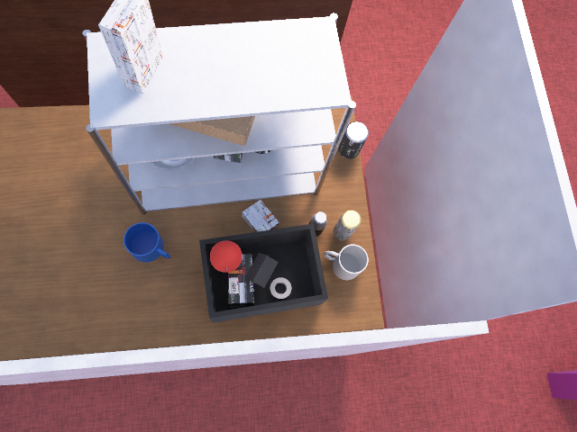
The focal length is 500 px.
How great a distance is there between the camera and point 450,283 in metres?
1.39

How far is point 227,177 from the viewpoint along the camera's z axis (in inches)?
50.43

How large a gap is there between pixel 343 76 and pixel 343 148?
0.48 meters

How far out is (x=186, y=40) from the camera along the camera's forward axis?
3.284ft

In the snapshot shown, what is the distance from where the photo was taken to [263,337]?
1346 millimetres

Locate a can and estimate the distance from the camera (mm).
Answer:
[346, 224], 1318 mm

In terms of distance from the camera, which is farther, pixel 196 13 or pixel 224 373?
pixel 224 373

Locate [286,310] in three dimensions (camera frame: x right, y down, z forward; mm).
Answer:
(-6, 255, 1359)

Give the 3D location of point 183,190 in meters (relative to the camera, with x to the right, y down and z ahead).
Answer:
(-0.300, -0.073, 1.438)

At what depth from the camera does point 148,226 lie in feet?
4.42

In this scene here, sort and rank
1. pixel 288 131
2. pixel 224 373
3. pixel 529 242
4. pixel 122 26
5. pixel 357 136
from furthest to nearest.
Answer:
1. pixel 224 373
2. pixel 357 136
3. pixel 288 131
4. pixel 529 242
5. pixel 122 26

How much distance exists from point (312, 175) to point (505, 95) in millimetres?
590

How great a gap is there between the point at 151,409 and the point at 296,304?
3.036ft

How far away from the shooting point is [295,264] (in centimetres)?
141.0

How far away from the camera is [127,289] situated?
1354mm

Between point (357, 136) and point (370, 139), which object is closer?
point (357, 136)

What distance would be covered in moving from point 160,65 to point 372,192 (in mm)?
1298

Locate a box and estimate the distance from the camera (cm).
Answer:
[132, 41], 83.6 cm

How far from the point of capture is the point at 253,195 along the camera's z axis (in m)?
1.45
